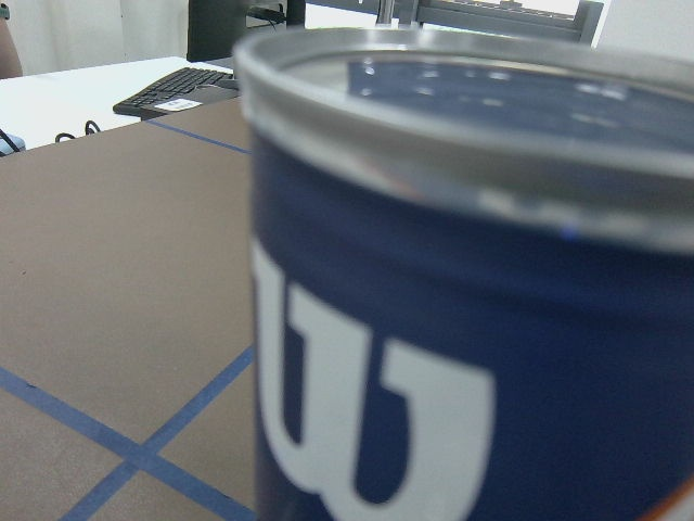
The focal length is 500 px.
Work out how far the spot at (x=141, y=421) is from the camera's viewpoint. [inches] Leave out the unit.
10.5
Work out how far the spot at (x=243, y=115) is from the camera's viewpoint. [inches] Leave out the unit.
30.3
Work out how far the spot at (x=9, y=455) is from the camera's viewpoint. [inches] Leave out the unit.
9.5
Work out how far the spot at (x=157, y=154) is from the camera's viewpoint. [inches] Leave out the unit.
23.3
